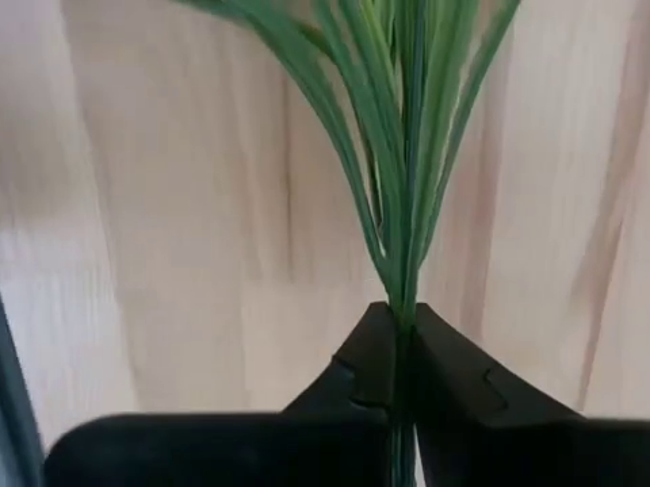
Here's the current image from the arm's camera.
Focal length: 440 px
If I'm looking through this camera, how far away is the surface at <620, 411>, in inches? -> 6.9 in
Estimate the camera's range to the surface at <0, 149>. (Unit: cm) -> 15.5 cm
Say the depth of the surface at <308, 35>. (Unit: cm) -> 13.3 cm
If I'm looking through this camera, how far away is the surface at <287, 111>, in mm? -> 143 mm
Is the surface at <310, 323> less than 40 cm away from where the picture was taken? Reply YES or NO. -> YES
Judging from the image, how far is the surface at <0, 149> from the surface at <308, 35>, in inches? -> 4.3 in
